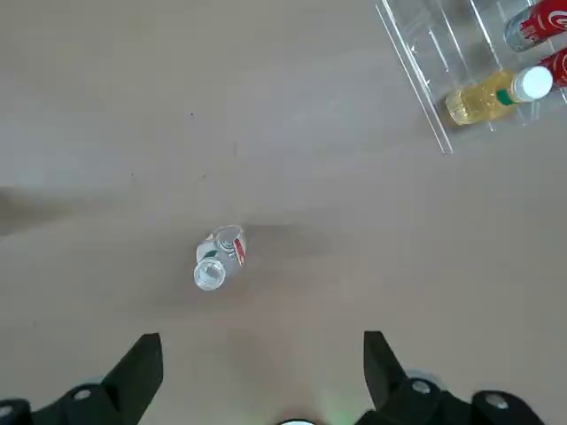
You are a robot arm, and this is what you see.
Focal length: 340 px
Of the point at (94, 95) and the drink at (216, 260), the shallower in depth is the drink at (216, 260).
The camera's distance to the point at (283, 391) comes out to 70 cm.
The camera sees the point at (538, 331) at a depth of 67 cm.
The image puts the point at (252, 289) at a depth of 66 cm.
